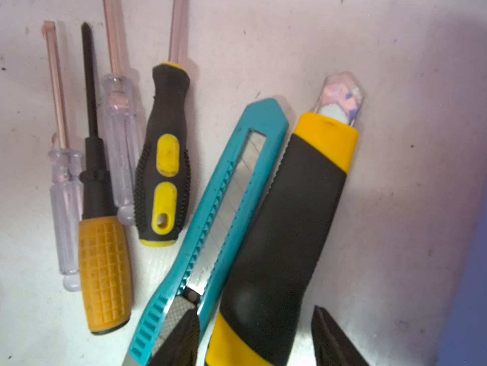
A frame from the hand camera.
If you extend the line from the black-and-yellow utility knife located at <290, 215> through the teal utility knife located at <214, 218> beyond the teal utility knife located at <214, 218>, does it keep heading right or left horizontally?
left

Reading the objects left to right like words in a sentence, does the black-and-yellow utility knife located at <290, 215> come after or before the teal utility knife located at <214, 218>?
after

